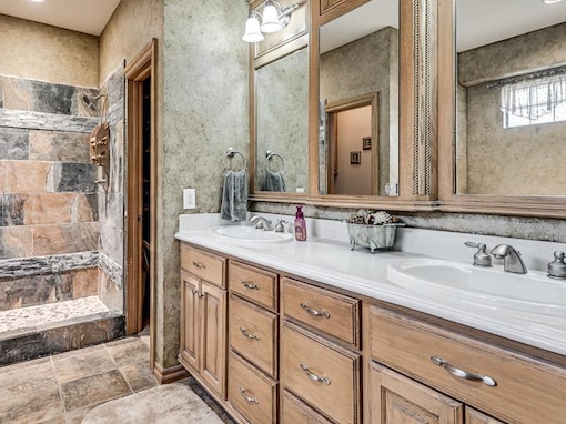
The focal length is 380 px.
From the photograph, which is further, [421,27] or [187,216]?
[187,216]

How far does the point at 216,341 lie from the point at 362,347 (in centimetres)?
95

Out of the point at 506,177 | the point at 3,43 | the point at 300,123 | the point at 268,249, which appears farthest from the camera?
the point at 3,43

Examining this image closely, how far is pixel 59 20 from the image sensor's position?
331 cm

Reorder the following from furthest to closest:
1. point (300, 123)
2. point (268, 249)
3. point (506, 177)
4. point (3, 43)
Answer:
point (3, 43), point (300, 123), point (268, 249), point (506, 177)

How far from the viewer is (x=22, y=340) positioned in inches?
99.4

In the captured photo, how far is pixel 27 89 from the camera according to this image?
3323mm

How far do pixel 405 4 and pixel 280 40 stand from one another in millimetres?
923

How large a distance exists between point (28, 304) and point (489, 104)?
3.92 metres

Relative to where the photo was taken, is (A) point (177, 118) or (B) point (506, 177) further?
(A) point (177, 118)

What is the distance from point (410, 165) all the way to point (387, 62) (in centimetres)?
46

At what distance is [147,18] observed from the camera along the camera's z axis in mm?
2395

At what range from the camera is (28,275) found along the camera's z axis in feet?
11.2

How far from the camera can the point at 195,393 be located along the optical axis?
2202 millimetres

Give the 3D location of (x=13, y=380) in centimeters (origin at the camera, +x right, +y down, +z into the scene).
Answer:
(-167, 104, 229)

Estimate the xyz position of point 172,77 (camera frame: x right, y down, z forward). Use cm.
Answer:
(-66, -80, 217)

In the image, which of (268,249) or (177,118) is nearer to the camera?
(268,249)

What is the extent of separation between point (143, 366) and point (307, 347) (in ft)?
5.27

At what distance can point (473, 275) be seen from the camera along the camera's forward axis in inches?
51.6

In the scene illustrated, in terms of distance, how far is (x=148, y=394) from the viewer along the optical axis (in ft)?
7.13

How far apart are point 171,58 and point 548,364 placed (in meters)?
2.17

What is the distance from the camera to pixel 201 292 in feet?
6.70

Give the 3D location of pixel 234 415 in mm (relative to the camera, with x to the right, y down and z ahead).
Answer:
(-227, 933, 1785)
